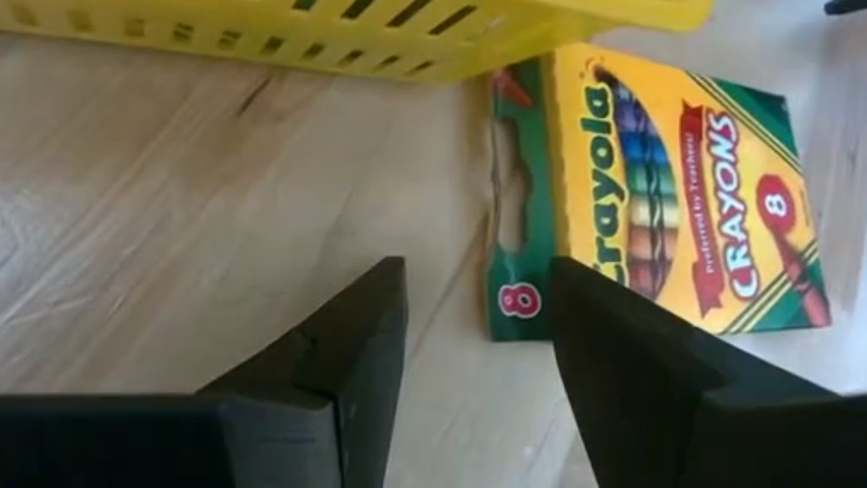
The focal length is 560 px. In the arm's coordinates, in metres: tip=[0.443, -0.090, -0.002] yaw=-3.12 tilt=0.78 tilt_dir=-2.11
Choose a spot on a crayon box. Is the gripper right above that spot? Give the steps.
Crayon box: at (604, 144)
Spot straight below the gripper: (473, 283)
Error right in the picture: about 0.032 m
Error up in the picture: about 0.033 m
Picture right, in the arm's axes = (cos(yaw), sin(yaw)) = (cos(-3.12), sin(-3.12)) = (-1.000, -0.022)
Picture up, in the arm's axes = (-sin(yaw), cos(yaw)) = (0.022, -1.000)
Move = error right * picture right + error up * picture up = 0.032 * (-1.000, -0.022) + 0.033 * (0.022, -1.000) = (-0.031, -0.034) m
Goal = tip + move = (0.443, -0.090) + (-0.031, -0.034) = (0.412, -0.124) m
Distance to move = sqrt((-0.031)^2 + (-0.034)^2) = 0.046 m
Lined up (within 0.02 m)? 0.046 >= 0.02, so no
